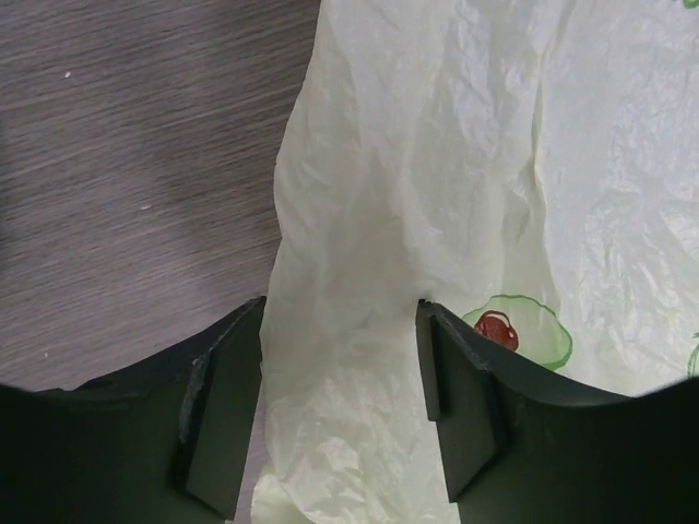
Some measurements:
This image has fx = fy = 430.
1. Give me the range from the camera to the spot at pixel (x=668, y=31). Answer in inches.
The spot at pixel (x=668, y=31) sits about 7.8 inches away.
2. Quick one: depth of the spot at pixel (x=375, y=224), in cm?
Looks like 15.8 centimetres.
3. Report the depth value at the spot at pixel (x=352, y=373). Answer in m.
Its depth is about 0.161 metres.
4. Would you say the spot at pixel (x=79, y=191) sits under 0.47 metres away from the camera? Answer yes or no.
yes
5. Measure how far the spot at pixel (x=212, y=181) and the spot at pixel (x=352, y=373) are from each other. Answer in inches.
They're about 4.6 inches apart.
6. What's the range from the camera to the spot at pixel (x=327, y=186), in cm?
Depth: 15.8 centimetres.
